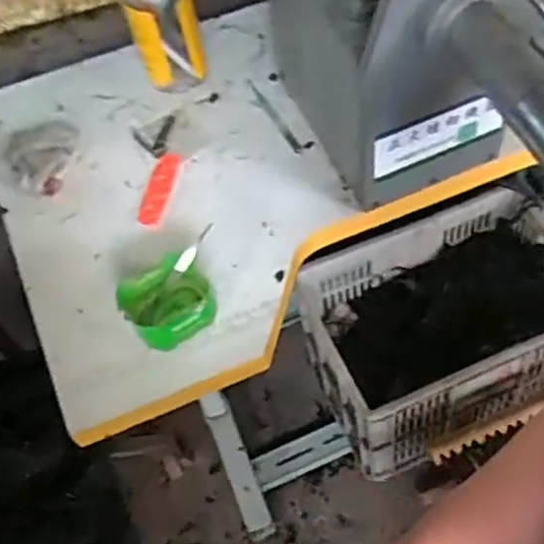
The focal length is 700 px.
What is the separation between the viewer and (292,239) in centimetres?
88.6

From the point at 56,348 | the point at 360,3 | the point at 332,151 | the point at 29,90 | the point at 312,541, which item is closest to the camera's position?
the point at 360,3

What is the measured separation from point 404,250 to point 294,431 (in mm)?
476

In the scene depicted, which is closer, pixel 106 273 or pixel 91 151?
pixel 106 273

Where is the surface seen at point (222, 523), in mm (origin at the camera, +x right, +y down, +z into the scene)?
(-106, 538, 1475)

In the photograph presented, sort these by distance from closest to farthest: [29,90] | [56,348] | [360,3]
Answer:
[360,3]
[56,348]
[29,90]

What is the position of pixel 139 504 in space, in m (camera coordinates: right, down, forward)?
(-0.286, 0.501, 1.510)

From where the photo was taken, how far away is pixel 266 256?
2.870 feet

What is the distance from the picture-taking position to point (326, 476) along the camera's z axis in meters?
1.52

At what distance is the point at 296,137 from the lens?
0.98 meters

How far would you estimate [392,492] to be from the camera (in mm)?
1479

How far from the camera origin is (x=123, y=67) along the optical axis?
107.3cm

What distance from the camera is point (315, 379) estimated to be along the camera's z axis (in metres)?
1.64

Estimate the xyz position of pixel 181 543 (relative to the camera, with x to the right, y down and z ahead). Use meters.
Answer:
(-0.192, 0.572, 1.460)

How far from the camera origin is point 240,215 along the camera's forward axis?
897mm

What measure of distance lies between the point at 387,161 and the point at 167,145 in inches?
12.53

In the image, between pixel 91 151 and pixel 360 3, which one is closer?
pixel 360 3

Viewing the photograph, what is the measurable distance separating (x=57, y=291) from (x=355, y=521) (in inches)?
34.77

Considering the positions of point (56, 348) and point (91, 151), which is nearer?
point (56, 348)

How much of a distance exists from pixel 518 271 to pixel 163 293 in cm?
90.4

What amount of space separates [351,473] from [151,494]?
0.44m

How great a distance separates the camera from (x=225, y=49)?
1104mm

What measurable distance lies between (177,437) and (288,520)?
297 millimetres
